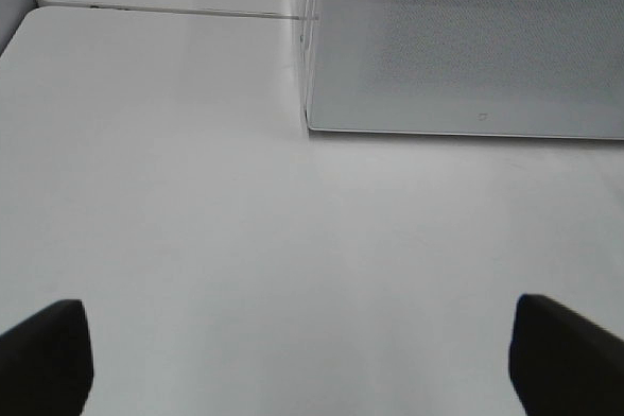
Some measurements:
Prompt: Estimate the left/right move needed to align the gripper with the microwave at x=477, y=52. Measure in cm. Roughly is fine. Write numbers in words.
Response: right by fifteen centimetres

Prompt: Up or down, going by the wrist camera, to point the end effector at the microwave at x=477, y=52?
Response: up

